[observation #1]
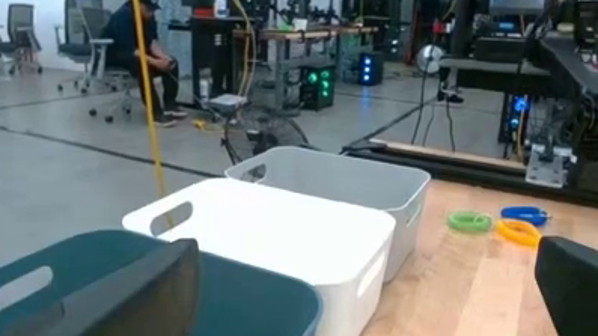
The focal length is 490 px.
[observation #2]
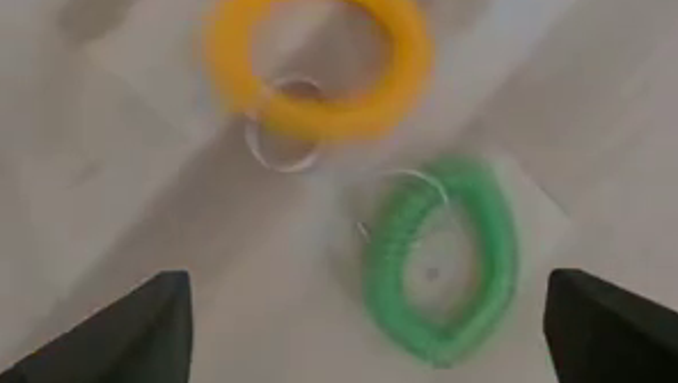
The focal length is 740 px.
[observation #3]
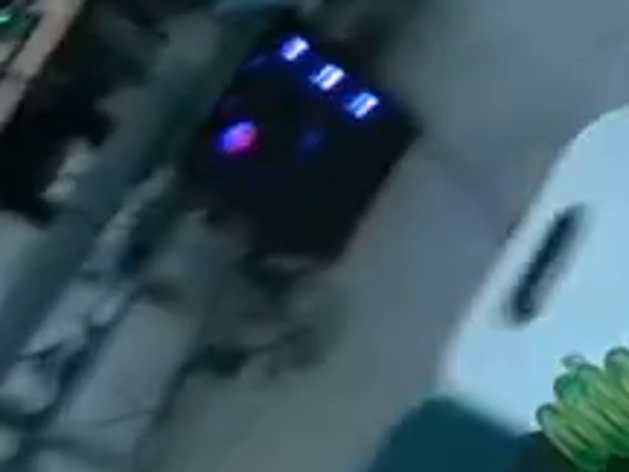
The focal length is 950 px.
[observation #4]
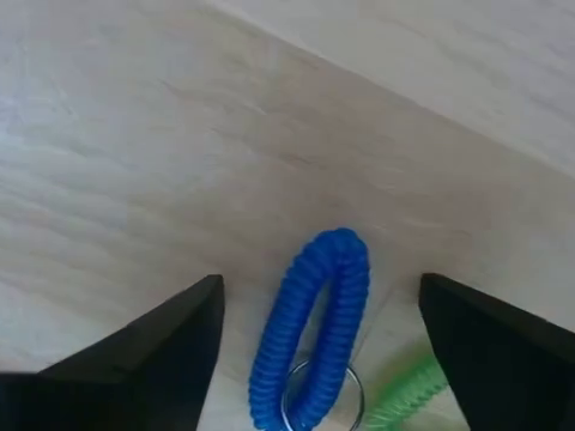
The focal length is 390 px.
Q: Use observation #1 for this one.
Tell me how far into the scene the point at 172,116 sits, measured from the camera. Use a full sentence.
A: The camera's distance to the point at 172,116 comes out to 4.73 meters.
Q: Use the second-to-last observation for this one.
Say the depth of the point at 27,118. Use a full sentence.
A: From where the picture was taken, the point at 27,118 is about 2.54 meters away.
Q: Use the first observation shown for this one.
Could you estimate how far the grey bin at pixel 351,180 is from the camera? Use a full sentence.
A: Relative to the camera, the grey bin at pixel 351,180 sits at a depth of 0.57 meters.
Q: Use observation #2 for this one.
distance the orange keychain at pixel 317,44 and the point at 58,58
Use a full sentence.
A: The 3D distance between the orange keychain at pixel 317,44 and the point at 58,58 comes to 0.06 meters.
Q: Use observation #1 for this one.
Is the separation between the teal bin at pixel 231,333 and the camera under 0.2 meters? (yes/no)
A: no
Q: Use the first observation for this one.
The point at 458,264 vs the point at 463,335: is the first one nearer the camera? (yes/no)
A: no
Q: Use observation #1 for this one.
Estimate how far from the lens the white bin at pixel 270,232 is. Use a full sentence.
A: Seen from the camera, the white bin at pixel 270,232 lies at a depth of 0.44 meters.
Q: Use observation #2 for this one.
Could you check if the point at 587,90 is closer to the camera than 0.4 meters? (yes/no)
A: yes
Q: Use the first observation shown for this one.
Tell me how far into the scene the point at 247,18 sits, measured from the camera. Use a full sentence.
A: The distance from the camera to the point at 247,18 is 4.63 meters.
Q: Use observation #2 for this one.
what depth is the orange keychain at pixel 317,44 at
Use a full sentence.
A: The orange keychain at pixel 317,44 is at a depth of 0.19 meters.
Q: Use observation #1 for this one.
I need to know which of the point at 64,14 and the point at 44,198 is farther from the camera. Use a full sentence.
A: Measured from the camera, the farther of the point at 64,14 and the point at 44,198 is the point at 64,14.
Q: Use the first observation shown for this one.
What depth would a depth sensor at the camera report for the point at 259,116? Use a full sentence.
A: Measured from the camera, the point at 259,116 is 2.94 meters away.
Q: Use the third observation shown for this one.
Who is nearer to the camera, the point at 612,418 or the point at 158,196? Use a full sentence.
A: Between the point at 612,418 and the point at 158,196, the lens is nearest to the point at 612,418.
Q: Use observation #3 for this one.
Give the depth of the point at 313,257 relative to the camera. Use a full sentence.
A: Along the camera's viewing axis, the point at 313,257 is 2.47 meters out.
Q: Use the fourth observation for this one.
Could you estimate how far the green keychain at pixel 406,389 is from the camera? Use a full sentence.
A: The camera sees the green keychain at pixel 406,389 at a depth of 0.11 meters.
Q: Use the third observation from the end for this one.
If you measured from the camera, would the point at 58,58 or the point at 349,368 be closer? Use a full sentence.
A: Of the point at 58,58 and the point at 349,368, the one in front from the camera's view is the point at 58,58.
